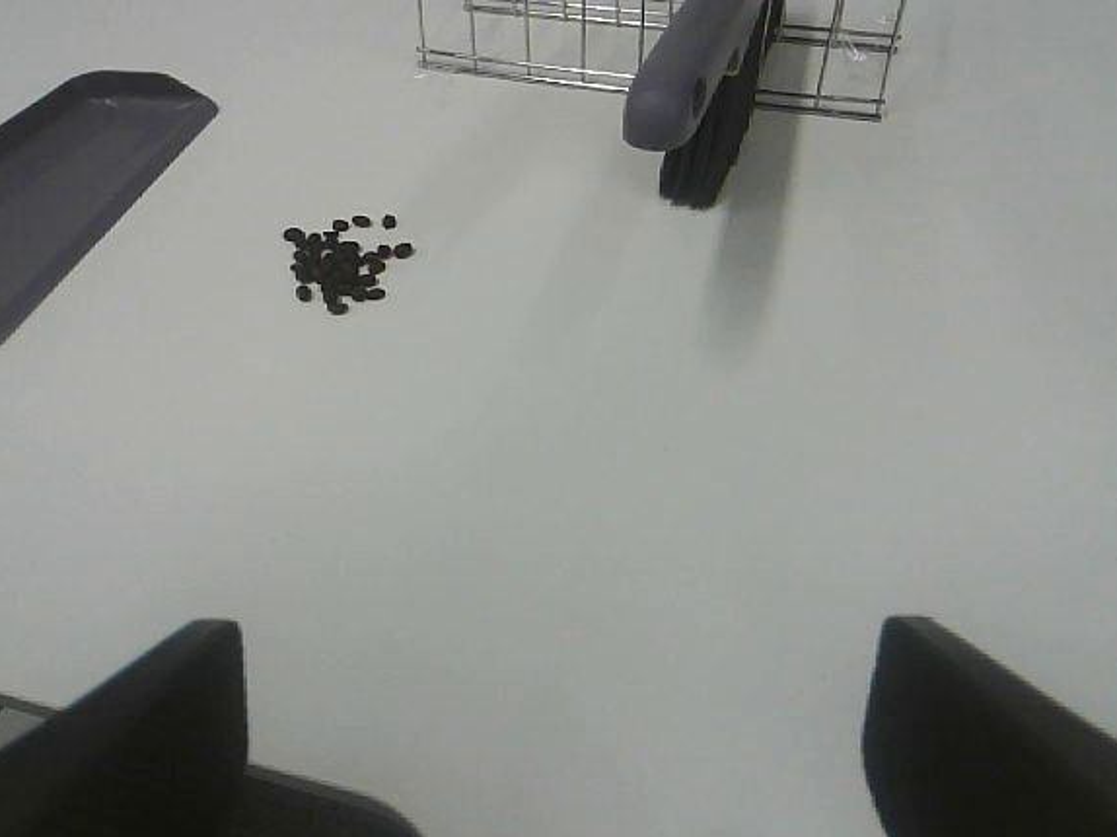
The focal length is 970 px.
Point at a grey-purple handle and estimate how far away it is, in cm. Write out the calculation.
Position in the image: (703, 43)
Opposite edges: (656, 46), (716, 86)
Size in pixels = √((716 − 656)² + (86 − 46)²) = 72 px
True size ≈ 2.8 cm
Distance from the camera = focal length × true size / size in pixels = 970 × 2.8 / 72 = 37.7 cm
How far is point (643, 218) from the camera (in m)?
0.54
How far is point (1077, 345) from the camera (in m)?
0.46
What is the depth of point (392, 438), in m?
0.44
